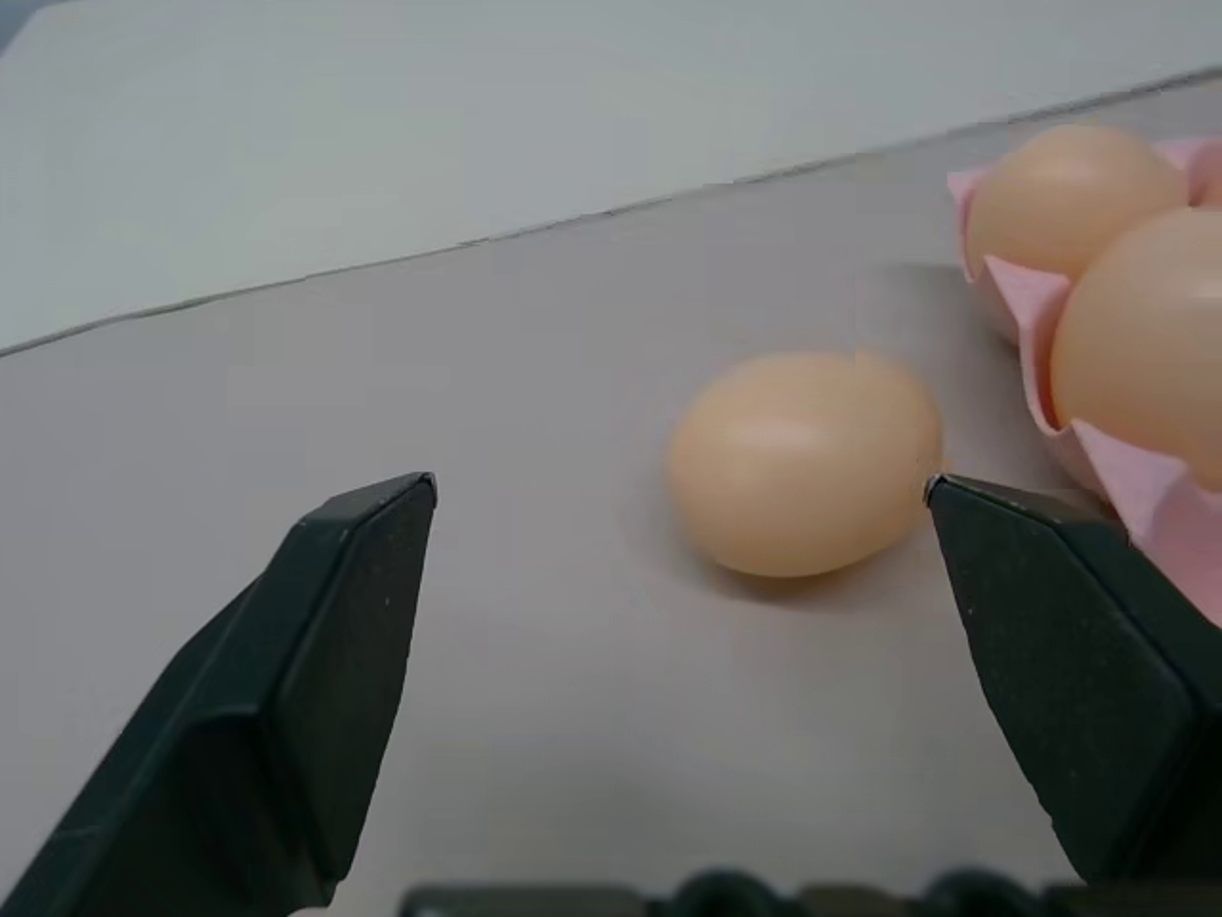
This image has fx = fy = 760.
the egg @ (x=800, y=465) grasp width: 43 mm
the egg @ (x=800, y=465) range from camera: 111 mm
